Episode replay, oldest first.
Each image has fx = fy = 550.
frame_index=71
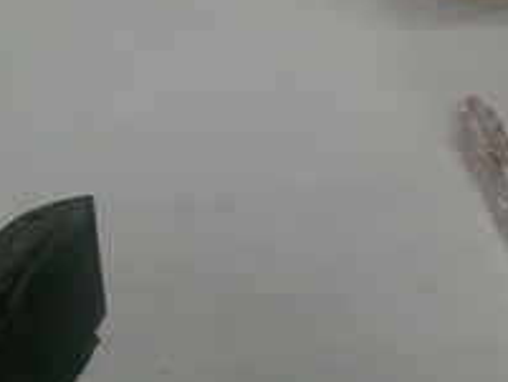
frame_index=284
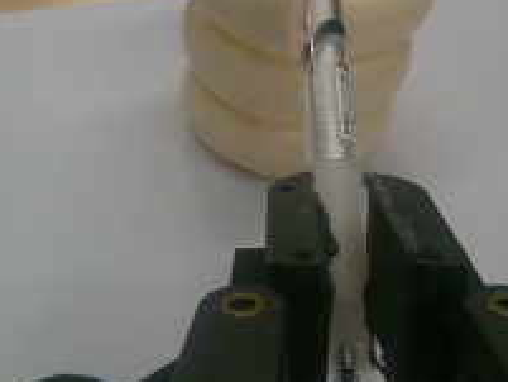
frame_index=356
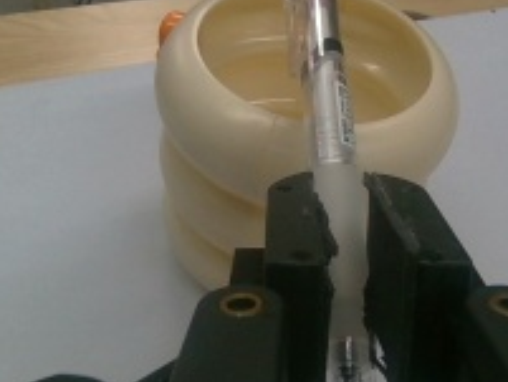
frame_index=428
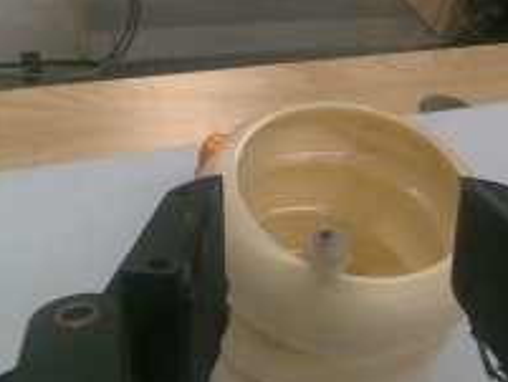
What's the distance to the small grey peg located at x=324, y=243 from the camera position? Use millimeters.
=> 139 mm
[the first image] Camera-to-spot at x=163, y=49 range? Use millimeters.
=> 218 mm
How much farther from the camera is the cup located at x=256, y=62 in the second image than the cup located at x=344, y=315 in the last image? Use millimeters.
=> 56 mm
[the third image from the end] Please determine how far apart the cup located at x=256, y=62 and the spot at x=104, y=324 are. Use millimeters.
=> 112 mm
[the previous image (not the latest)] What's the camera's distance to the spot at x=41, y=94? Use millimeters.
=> 300 mm
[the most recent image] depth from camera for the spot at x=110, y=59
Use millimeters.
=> 1490 mm
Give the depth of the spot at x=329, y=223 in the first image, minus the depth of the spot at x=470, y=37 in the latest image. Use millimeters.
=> -1526 mm
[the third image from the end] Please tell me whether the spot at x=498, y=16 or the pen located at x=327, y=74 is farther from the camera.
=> the spot at x=498, y=16
